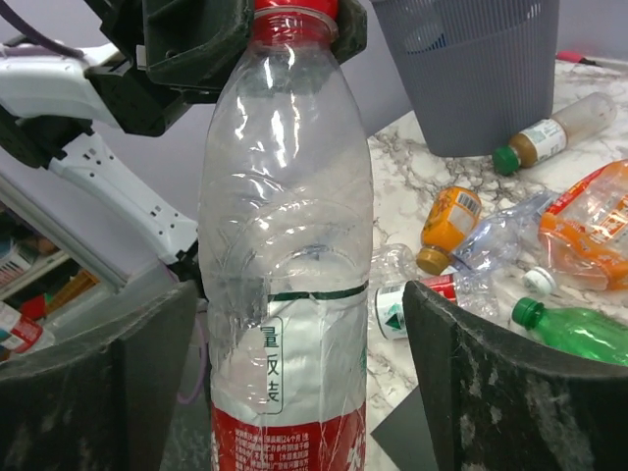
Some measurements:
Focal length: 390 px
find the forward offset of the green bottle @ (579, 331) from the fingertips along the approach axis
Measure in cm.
Around 7.6 cm to go.
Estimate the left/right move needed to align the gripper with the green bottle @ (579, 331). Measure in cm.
Best guess: 24.4 cm to the right.
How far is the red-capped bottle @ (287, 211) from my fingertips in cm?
I estimate 4.7 cm.
